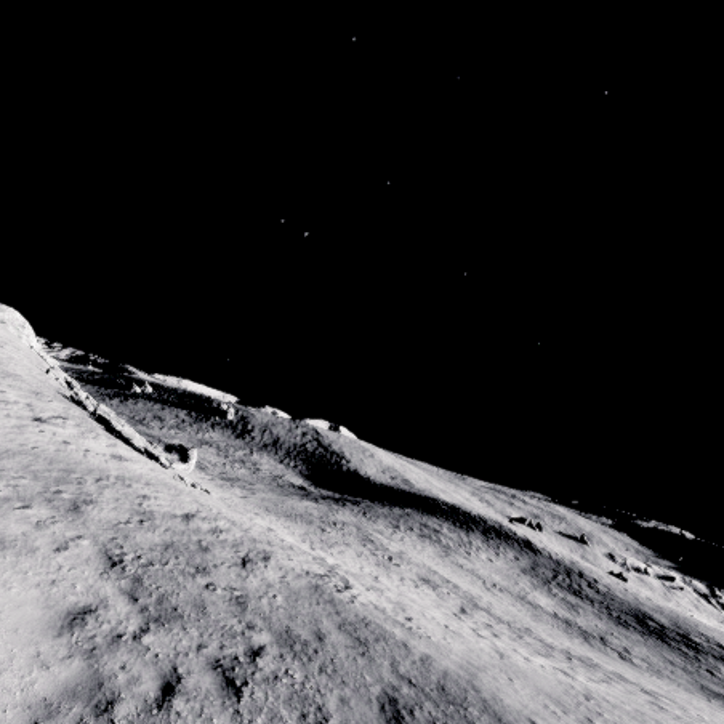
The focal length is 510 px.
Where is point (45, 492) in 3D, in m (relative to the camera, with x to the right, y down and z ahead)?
(-7.99, 3.32, 12.47)

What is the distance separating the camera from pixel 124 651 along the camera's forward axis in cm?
819

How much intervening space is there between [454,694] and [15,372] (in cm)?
2421

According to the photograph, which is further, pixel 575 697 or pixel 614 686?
pixel 614 686

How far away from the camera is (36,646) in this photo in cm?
739

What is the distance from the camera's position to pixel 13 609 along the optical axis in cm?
788

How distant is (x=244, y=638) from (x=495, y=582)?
4908cm

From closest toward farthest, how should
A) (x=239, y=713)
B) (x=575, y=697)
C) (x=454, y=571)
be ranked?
(x=239, y=713) < (x=575, y=697) < (x=454, y=571)

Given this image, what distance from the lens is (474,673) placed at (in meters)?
12.7

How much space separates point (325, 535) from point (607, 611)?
37.2m

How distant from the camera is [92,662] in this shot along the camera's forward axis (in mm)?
7646

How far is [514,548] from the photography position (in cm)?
7361

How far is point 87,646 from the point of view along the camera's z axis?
793 centimetres

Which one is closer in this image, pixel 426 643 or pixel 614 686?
pixel 426 643

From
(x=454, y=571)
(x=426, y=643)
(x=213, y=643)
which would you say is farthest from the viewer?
(x=454, y=571)

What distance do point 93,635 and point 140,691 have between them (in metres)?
1.42

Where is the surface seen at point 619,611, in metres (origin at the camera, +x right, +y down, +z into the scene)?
(27.88, 27.41, 58.84)

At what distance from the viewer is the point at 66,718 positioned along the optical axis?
647 cm

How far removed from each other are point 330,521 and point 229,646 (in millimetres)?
38117

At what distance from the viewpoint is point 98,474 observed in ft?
51.2

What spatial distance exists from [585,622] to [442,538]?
18169 mm

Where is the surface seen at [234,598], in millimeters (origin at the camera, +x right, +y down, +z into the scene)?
(-2916, 5351, 11511)

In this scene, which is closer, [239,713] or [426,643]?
[239,713]
